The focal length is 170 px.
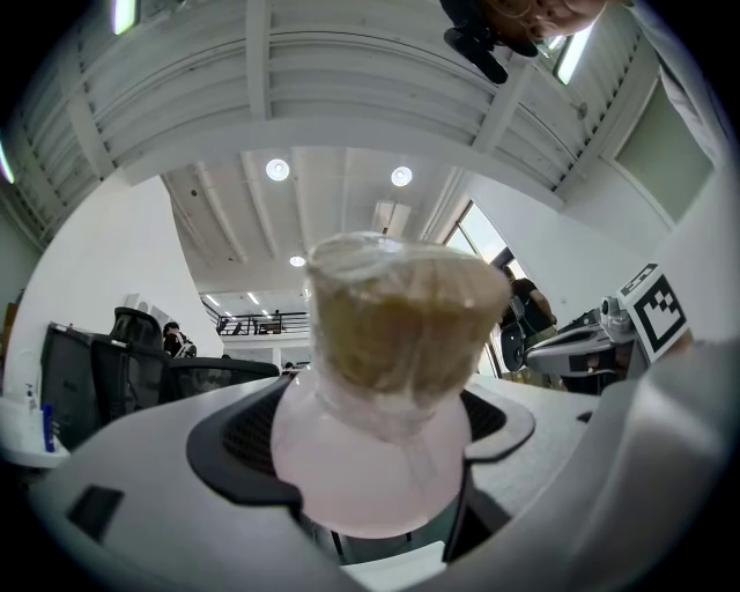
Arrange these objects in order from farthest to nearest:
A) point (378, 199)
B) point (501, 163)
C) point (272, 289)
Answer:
point (272, 289) > point (378, 199) > point (501, 163)

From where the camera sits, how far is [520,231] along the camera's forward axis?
258.4 cm

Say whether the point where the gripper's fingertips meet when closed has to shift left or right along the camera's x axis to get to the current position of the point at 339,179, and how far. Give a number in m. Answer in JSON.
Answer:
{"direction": "left", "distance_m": 0.835}

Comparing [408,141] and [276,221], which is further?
[276,221]

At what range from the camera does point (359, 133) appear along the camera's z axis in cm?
99.0

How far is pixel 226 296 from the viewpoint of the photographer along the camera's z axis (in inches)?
213.74

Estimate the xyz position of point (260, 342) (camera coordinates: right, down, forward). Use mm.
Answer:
(-3623, 1690, 5202)

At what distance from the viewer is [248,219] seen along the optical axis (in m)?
4.693

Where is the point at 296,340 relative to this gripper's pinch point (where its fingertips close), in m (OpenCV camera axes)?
(-2.460, 1.583, 5.483)

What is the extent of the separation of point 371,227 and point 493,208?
350.4cm

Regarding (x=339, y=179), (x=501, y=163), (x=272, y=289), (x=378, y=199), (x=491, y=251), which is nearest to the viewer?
(x=501, y=163)

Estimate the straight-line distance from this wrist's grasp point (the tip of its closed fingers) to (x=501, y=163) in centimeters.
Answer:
225.5

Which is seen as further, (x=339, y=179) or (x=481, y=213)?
(x=339, y=179)

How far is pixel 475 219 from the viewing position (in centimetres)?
411.6

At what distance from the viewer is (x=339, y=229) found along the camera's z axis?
5.983 metres

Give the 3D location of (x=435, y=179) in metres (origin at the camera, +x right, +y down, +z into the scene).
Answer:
(2.007, -3.388, 4.462)

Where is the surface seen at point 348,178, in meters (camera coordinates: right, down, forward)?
(-0.555, -3.261, 4.406)

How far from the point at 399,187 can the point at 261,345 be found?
22.072 feet

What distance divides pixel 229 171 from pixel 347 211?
12.037 ft

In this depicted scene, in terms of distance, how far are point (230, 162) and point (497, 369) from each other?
8.672 metres

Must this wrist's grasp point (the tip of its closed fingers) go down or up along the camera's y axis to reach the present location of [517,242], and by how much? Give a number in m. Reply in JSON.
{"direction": "up", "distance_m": 1.041}

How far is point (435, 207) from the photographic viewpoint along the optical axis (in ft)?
15.117

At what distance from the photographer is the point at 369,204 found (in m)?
5.213

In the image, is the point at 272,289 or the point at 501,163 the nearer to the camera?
the point at 501,163

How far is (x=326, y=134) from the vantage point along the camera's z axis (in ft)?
3.115

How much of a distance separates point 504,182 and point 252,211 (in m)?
6.109

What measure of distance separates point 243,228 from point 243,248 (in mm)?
924
